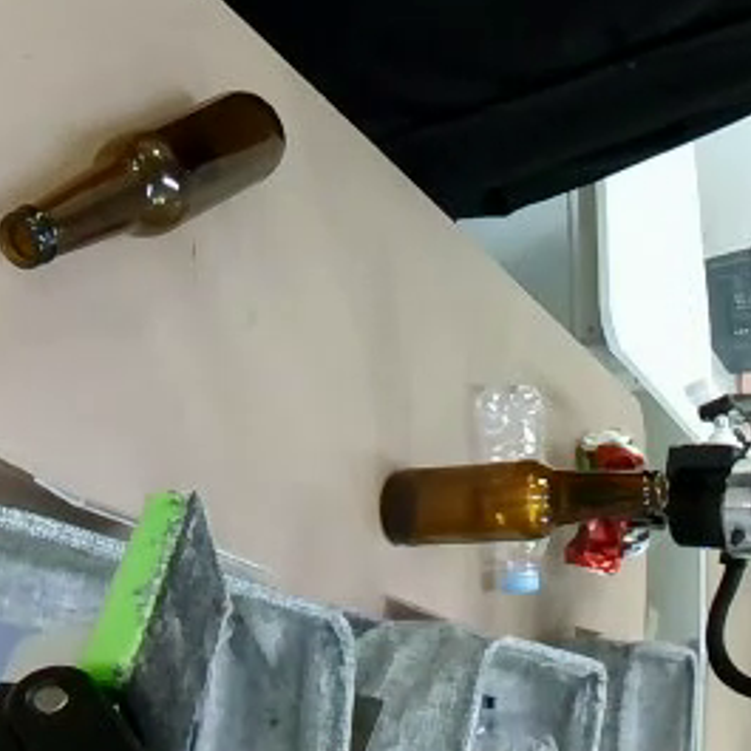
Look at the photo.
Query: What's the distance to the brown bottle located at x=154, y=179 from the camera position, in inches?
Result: Looks like 19.1 in.
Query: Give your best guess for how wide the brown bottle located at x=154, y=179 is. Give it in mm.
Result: Approximately 51 mm.
